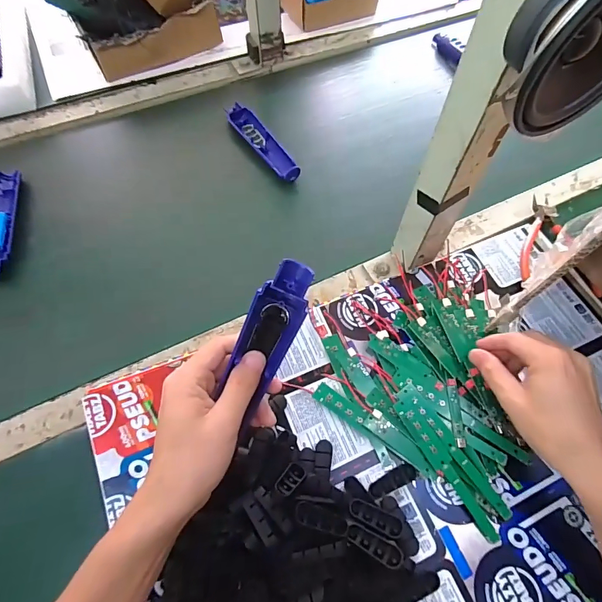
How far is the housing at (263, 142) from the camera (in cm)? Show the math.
Opposite edges: (231, 107), (296, 180)
True size ≈ 14.3 cm
Apparent size = sqrt((296 - 231)^2 + (180 - 107)^2) = 98 px
Focal length ≈ 400 px
Distance from the camera = focal length * true size / apparent size = 400 * 14.3 / 98 = 58.4 cm
